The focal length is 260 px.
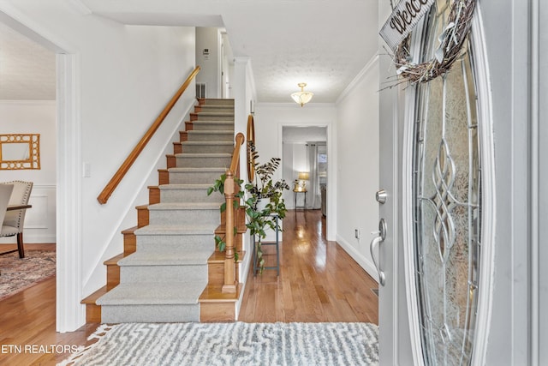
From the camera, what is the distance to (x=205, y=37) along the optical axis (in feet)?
18.6

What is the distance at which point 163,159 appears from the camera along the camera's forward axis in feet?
10.8

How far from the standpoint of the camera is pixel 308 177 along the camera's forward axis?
906cm

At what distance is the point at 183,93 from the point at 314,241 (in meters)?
3.17

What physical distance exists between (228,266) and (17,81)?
4.03 meters

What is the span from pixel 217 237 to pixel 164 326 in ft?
2.37

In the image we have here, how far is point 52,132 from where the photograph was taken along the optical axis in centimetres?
437

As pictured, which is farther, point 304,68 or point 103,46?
point 304,68

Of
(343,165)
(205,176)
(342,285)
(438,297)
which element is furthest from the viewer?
(343,165)

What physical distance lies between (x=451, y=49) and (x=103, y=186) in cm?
245

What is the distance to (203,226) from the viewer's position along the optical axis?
2.45 meters

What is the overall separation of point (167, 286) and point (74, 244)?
2.37ft

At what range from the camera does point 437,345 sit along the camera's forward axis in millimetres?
605

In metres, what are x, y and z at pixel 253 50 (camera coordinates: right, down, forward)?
(-0.21, -1.33, 2.61)

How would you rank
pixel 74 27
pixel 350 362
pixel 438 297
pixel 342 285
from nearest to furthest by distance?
pixel 438 297
pixel 350 362
pixel 74 27
pixel 342 285

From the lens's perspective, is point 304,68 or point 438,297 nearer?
point 438,297

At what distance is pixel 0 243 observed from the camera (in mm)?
4211

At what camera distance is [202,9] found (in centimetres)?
199

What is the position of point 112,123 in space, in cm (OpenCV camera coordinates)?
(-142, -52, 230)

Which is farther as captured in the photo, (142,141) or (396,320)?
(142,141)

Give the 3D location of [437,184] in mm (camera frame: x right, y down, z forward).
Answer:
(374, 4, 597)

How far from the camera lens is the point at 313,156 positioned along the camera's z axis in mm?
9156

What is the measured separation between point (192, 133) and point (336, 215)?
268cm
